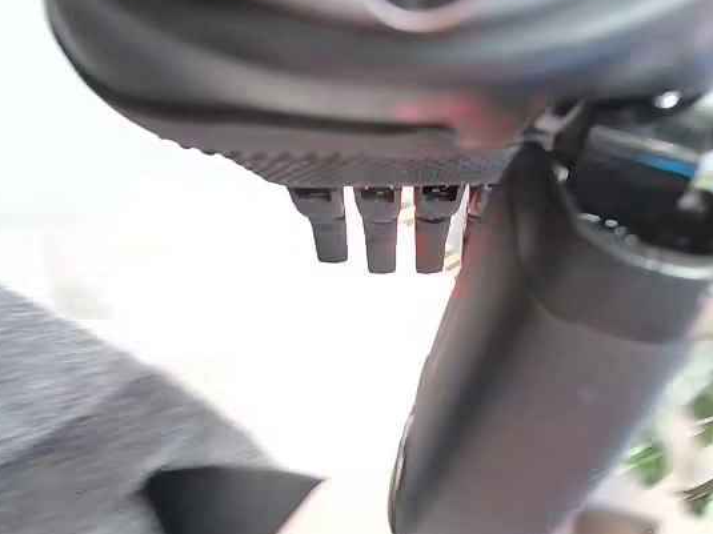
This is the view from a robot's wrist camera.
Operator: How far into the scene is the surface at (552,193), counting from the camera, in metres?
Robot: 0.053 m.
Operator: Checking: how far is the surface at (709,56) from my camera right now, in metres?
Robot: 0.043 m.
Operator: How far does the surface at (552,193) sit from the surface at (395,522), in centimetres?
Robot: 8.8 cm.
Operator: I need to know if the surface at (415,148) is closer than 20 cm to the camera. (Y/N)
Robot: Y.
